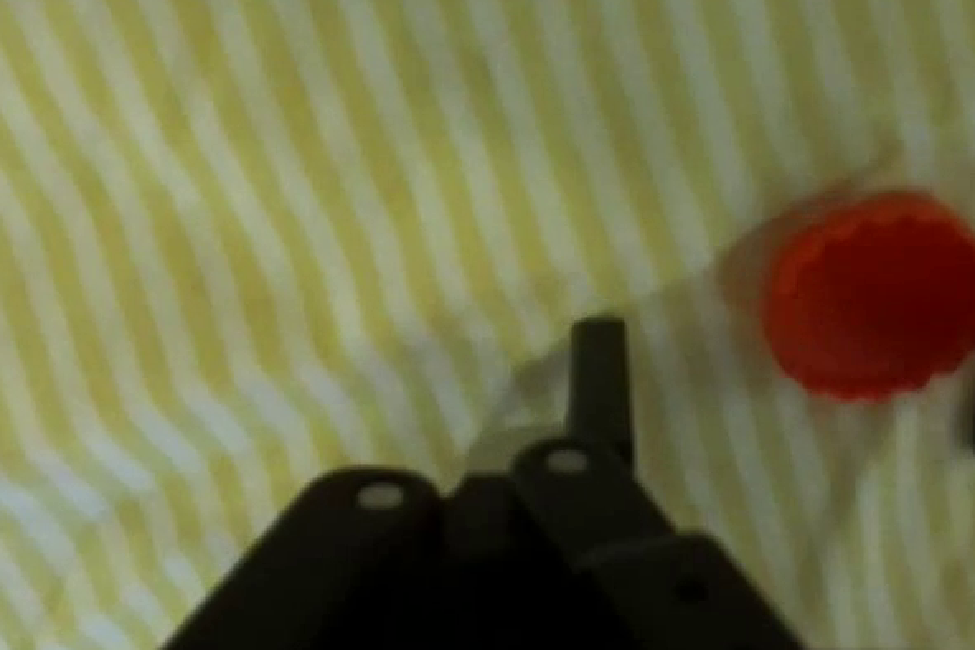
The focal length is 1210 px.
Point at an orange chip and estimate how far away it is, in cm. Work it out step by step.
Position in the image: (878, 296)
Opposite edges: (834, 210), (922, 385)
Span in the image = √((922 − 834)² + (385 − 210)²) = 196 px
True span ≈ 2.8 cm
Depth = focal length × true span ÷ span in the image = 1210 × 2.8 ÷ 196 = 17.3 cm
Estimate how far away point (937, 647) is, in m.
0.182
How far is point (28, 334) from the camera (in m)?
0.171
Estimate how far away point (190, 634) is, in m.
0.098
